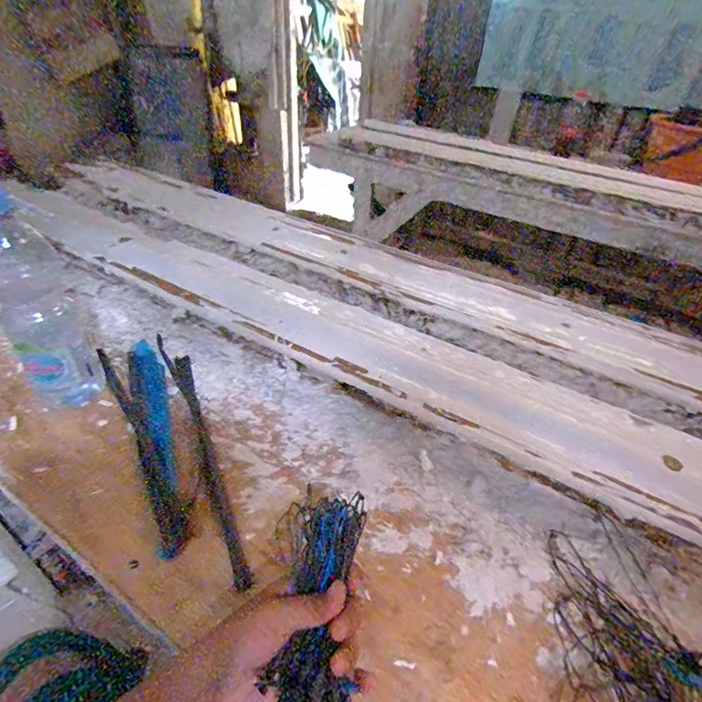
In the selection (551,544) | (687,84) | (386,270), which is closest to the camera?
(551,544)

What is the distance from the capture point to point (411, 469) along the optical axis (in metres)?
0.44

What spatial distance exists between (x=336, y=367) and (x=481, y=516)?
8.69 inches

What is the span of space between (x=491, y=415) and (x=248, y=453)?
26.1 centimetres

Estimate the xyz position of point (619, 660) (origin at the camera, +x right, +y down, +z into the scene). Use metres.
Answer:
(0.201, 0.232, 0.317)

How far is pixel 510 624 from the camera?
33.7cm

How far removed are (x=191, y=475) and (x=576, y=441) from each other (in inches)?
15.55

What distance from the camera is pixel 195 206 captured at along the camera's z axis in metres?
0.97

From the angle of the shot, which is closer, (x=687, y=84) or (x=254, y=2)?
(x=687, y=84)

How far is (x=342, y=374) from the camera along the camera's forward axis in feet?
1.63

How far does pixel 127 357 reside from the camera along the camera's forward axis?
0.56m

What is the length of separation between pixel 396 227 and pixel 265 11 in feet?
5.63

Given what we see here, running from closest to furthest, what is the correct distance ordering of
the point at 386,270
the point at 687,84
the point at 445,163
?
the point at 386,270
the point at 445,163
the point at 687,84

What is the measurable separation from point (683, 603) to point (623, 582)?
4.6 centimetres

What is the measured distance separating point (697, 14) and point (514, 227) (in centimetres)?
121.5

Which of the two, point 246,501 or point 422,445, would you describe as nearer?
point 246,501

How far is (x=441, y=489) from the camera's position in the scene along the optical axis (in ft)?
1.39

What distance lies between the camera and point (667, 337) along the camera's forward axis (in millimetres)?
571

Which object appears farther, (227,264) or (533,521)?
(227,264)

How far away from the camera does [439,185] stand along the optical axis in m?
1.40

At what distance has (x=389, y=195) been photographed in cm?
150.8

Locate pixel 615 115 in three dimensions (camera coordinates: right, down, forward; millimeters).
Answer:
(1153, -1027, 1841)

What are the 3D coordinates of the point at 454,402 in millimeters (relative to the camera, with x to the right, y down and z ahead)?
(112, 56, 458)
